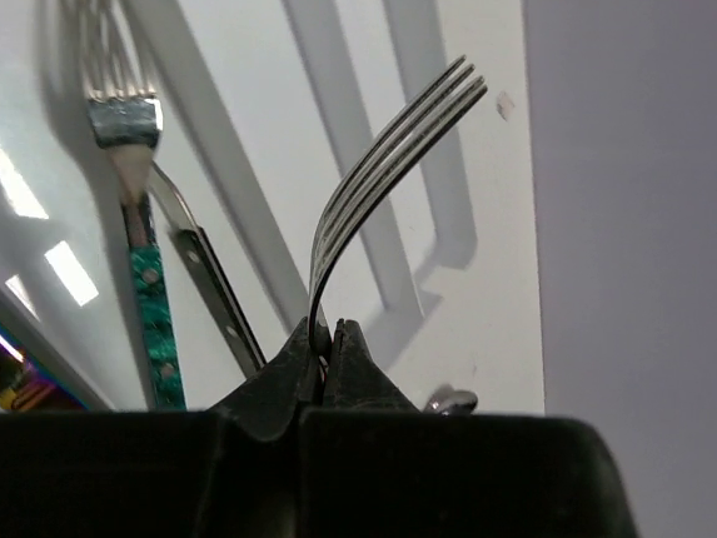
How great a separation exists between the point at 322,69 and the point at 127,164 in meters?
0.12

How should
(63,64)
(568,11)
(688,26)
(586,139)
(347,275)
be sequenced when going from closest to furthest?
1. (63,64)
2. (347,275)
3. (688,26)
4. (568,11)
5. (586,139)

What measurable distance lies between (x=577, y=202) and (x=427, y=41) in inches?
11.90

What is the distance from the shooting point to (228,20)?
220 millimetres

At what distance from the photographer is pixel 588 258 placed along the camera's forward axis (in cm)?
55.8

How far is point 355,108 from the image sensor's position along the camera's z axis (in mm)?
266

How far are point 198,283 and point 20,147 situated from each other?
0.09m

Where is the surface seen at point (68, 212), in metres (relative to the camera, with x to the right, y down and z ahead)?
(-0.110, -0.022, 0.183)

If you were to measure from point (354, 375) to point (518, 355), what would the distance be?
565 mm

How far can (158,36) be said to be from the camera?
0.19 m

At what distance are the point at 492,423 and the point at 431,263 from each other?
14.22 inches

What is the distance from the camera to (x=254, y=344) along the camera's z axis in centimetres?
26.0

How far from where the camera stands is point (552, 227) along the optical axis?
562 mm

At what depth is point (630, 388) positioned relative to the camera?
2.079 feet

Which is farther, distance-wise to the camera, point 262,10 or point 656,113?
point 656,113

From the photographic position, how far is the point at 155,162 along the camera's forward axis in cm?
20.6

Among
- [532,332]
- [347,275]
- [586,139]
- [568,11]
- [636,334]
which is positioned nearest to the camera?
[347,275]

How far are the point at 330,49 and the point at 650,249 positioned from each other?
1.371ft

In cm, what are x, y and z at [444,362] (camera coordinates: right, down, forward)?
(8.1, 8.8, 46.3)

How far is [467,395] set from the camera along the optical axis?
465 mm

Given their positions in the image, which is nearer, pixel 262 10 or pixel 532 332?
pixel 262 10

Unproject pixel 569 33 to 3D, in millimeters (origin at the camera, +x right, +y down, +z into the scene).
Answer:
(186, -208, 434)

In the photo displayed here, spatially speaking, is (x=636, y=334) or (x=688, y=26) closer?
(x=688, y=26)
